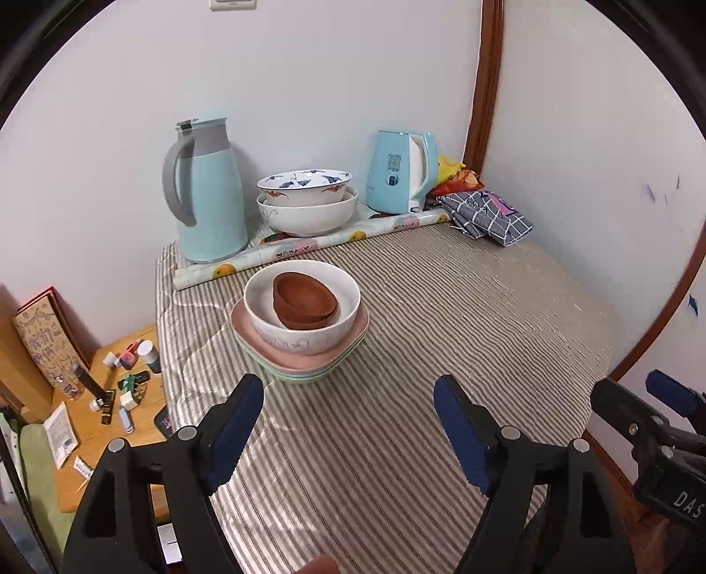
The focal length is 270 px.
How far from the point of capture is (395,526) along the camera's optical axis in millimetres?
178

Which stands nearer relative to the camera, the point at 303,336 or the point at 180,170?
the point at 303,336

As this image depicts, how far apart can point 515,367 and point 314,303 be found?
0.927 ft

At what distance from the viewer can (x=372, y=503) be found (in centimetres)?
19.5

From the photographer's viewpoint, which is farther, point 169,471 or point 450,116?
point 450,116

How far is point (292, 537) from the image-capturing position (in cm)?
16.5

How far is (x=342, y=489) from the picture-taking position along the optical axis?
203 millimetres

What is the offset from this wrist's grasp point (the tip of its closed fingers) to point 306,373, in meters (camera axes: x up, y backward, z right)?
(-0.028, -0.119, -0.039)

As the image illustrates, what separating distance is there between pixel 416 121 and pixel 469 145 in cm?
28.7

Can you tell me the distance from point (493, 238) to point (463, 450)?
0.61m

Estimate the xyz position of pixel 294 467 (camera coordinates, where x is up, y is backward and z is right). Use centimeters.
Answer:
(-14.7, -21.4, -5.0)

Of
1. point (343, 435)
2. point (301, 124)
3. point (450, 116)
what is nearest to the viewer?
point (343, 435)

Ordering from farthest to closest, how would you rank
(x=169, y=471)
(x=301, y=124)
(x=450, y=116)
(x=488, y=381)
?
(x=450, y=116) → (x=301, y=124) → (x=488, y=381) → (x=169, y=471)

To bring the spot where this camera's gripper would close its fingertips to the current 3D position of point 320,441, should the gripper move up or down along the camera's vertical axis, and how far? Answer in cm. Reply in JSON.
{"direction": "down", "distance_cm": 9.4}

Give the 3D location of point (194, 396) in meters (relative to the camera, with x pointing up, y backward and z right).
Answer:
(-0.098, -0.252, -0.170)

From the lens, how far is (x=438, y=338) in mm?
347

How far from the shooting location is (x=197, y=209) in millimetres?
354

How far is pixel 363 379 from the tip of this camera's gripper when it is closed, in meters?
0.17

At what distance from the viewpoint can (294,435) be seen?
0.785 ft

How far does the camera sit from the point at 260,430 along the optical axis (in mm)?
238

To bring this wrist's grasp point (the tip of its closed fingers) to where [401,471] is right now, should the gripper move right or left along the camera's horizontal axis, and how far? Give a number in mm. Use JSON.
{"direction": "right", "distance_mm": 50}

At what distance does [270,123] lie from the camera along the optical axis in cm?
44.1

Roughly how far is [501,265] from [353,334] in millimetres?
404

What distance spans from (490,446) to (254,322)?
0.748 feet

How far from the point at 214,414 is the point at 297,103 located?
58.6cm

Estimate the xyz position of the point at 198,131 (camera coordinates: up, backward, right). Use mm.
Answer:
(259, -293, -222)

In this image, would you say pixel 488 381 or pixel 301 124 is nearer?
pixel 488 381
